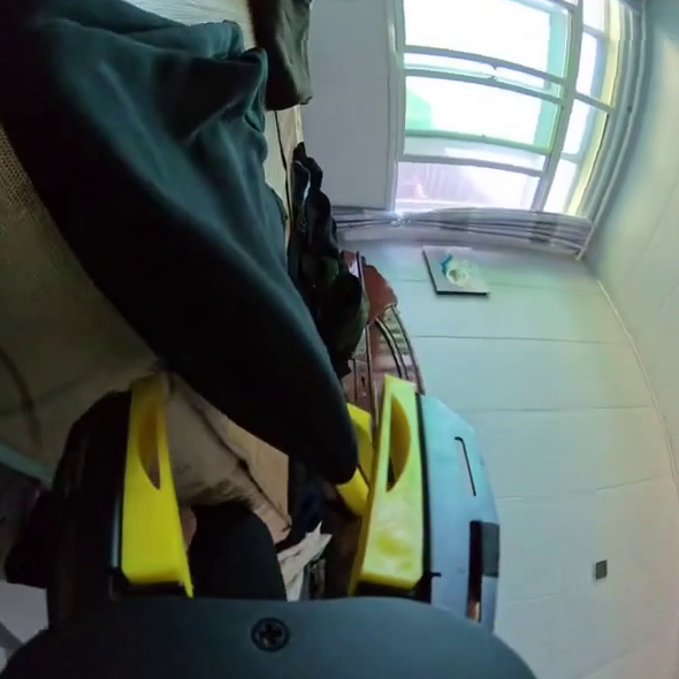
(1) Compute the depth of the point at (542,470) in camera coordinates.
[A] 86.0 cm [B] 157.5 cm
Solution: [B]
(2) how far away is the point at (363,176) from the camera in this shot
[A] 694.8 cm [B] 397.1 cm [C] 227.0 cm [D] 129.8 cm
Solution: [C]
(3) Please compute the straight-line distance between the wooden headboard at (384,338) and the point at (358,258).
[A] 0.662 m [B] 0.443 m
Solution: [A]
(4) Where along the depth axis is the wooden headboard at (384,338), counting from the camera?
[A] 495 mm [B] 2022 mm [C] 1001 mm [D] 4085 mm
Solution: [B]
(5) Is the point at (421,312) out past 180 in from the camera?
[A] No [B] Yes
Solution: [A]
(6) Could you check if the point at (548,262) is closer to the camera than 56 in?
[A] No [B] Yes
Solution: [A]
